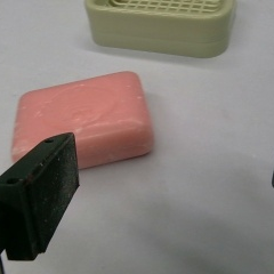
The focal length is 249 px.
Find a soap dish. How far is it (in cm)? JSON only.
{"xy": [162, 22], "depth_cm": 18.6}
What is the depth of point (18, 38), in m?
0.242
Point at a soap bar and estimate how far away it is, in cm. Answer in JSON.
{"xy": [83, 119], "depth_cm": 13.4}
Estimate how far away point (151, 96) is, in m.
0.179
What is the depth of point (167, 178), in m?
0.140
